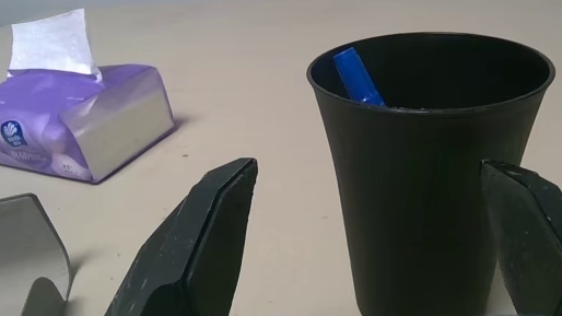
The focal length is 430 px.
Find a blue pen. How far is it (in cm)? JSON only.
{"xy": [356, 78], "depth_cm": 16.8}
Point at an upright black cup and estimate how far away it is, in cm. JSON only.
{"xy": [428, 192], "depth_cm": 13.4}
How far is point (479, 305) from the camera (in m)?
0.174
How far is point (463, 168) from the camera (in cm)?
12.8
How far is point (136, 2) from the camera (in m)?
1.504
